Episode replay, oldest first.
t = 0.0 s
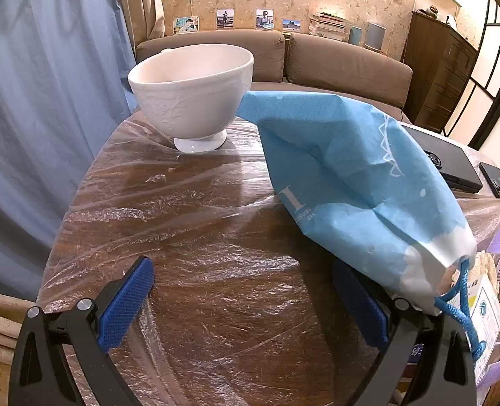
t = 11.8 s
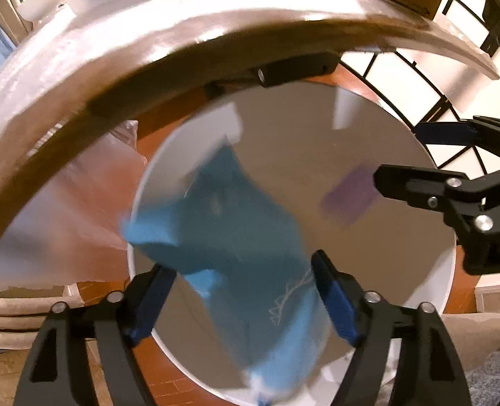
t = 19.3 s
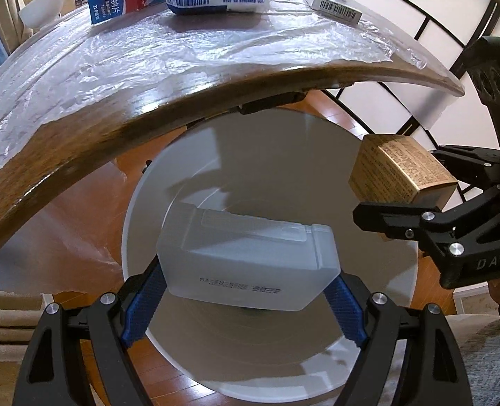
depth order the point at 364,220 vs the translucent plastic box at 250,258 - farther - The point at 364,220
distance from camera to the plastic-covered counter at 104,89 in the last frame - 6.6 centimetres
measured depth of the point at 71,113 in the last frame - 5.9 centimetres
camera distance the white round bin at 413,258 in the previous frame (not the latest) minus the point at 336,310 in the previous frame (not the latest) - 7.4 centimetres
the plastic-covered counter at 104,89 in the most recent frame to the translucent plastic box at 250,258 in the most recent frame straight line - 9.5 centimetres
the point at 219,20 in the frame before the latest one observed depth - 5.3 centimetres
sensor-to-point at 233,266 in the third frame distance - 8.4 centimetres
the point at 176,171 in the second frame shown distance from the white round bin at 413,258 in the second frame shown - 22.2 centimetres
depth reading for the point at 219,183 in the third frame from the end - 16.8 centimetres
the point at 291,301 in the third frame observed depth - 10.3 centimetres
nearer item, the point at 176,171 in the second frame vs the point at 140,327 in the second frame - The point at 140,327 in the second frame
